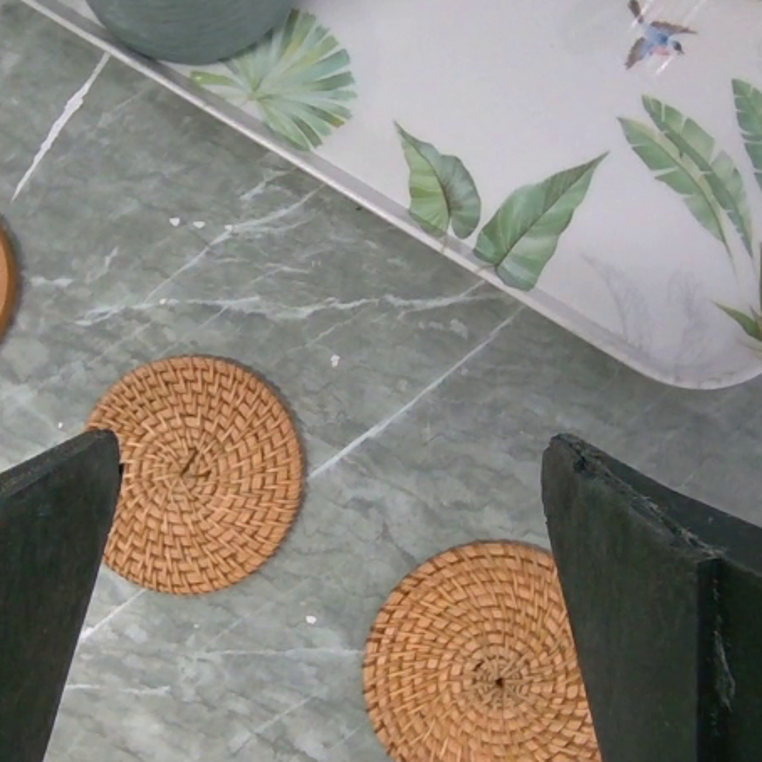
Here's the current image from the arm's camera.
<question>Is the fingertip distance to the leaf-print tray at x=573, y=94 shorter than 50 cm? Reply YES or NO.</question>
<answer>YES</answer>
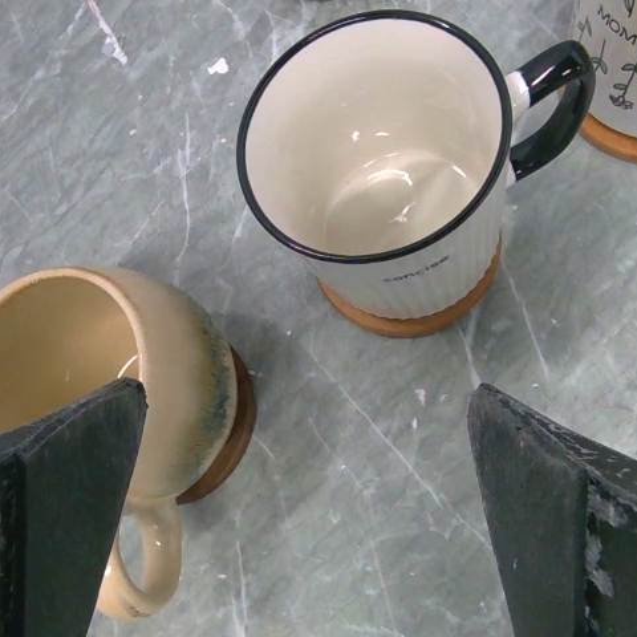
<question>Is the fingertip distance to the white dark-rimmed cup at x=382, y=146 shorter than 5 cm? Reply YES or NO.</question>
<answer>NO</answer>
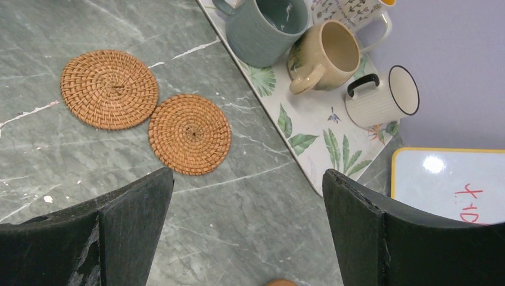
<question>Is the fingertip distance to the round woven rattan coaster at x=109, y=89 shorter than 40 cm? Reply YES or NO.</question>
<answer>YES</answer>
